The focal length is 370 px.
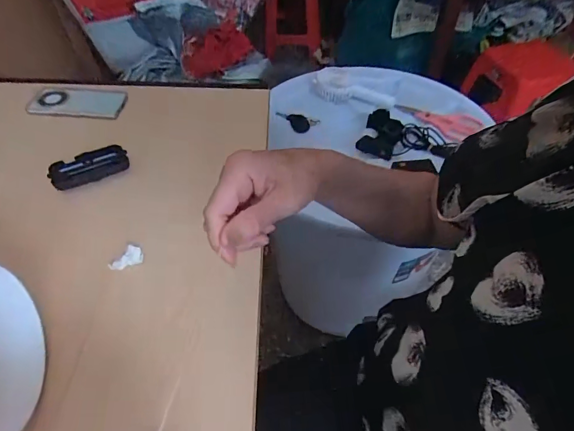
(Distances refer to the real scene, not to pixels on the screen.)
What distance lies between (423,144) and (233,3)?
1188 millimetres

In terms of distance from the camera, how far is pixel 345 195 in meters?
0.384

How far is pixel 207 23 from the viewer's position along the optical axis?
1.301 m

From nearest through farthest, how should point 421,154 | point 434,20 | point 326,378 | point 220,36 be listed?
point 326,378 < point 421,154 < point 220,36 < point 434,20

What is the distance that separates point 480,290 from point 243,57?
1.198 metres

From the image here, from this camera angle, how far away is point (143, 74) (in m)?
1.173

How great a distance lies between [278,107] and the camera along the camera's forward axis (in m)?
0.904

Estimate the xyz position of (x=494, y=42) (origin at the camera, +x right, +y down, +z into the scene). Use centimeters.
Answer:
(109.7, -91.3, 196.2)

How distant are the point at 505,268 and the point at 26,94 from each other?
807 millimetres

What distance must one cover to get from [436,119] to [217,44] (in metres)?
0.762

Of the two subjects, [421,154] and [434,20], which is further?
[434,20]

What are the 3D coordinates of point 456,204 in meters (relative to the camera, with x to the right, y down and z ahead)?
(0.160, -0.010, 0.350)

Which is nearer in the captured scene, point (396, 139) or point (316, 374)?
point (316, 374)

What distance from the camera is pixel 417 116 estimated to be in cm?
88.0

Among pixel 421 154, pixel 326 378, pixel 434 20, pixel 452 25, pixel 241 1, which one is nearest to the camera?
pixel 326 378

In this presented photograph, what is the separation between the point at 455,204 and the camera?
0.350 meters

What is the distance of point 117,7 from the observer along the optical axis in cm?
106.3

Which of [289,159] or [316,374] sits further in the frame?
[316,374]

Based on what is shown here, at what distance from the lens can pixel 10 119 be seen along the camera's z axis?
655 mm

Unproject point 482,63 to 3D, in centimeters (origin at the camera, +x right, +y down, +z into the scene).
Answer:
(84.1, -65.3, 159.2)

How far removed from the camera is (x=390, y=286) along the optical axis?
2.922ft

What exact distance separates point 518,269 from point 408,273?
66.1 cm

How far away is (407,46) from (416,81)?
0.986m
